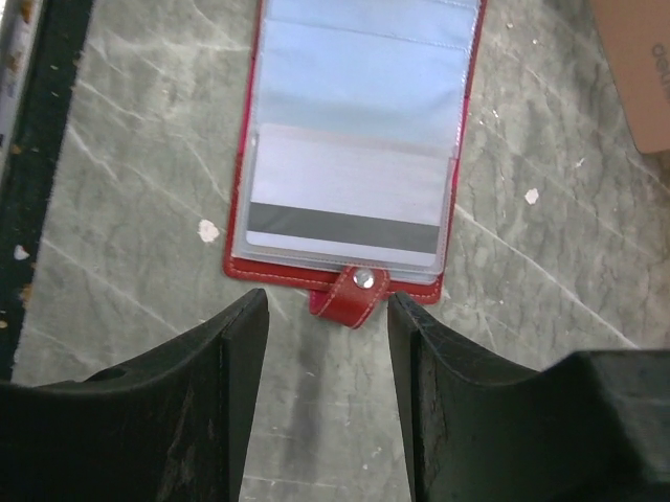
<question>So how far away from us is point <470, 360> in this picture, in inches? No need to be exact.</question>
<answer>approximately 3 inches</answer>
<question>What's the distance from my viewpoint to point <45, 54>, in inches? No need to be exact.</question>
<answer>approximately 8 inches</answer>
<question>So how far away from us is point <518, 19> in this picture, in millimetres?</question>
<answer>approximately 200 millimetres</answer>
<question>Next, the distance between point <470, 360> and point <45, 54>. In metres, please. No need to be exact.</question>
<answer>approximately 0.24 metres</answer>
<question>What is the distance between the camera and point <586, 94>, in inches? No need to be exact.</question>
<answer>approximately 8 inches</answer>
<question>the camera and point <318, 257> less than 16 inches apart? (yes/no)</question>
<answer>yes</answer>
